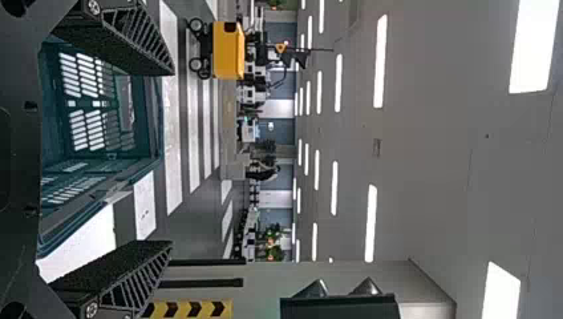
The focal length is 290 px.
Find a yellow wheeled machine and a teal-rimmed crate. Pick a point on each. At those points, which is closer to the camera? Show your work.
Yellow wheeled machine: at (219, 36), depth ≈ 387.3 cm
Teal-rimmed crate: at (102, 122), depth ≈ 46.1 cm
Comparison: 46.1 < 387.3
Closer to the camera: teal-rimmed crate
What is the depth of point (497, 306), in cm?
198.4
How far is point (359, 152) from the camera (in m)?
5.02
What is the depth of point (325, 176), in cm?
765.5
